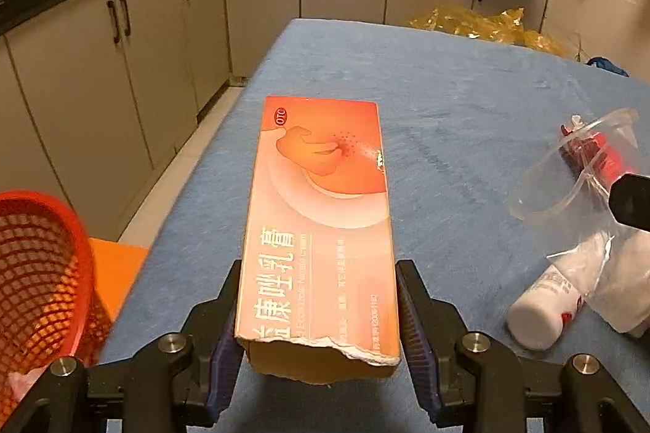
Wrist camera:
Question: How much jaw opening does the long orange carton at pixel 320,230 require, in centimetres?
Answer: 4.5 cm

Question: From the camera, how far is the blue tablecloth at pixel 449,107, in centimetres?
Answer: 32.6 cm

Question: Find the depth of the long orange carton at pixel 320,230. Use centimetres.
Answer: 11.3 cm

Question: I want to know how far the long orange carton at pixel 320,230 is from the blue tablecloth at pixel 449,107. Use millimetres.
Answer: 254 mm

